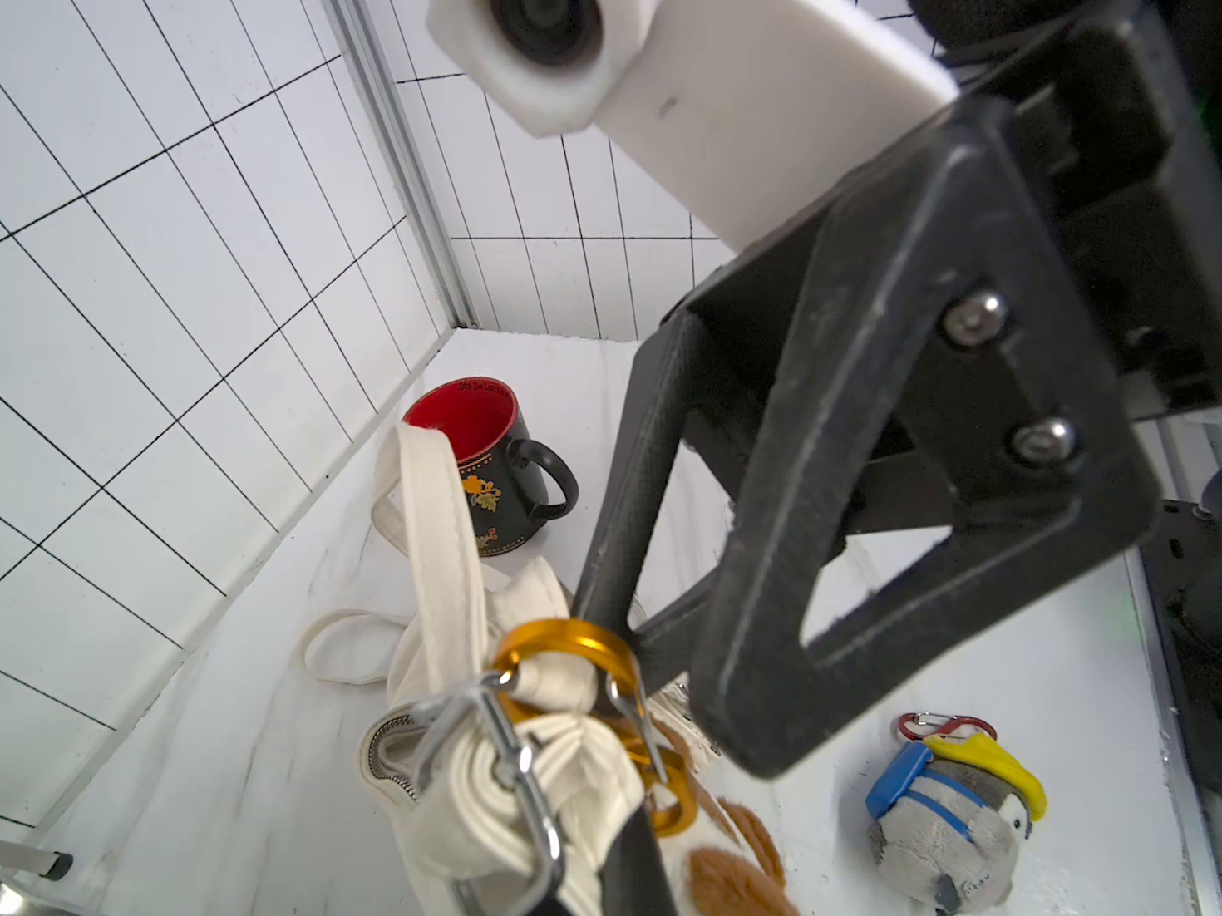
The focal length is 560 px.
**If the red-lined mug at (x=472, y=406) were pushed directly away from the plush toy at (x=954, y=801), would it move to the right or left in the image?**
left

**Is the claim 'the plush toy at (x=954, y=801) is not on the right side of the photo' correct?**
no

**To get the red-lined mug at (x=472, y=406) sharp after focusing on the plush toy at (x=954, y=801), would the focus have to move farther out?**
yes

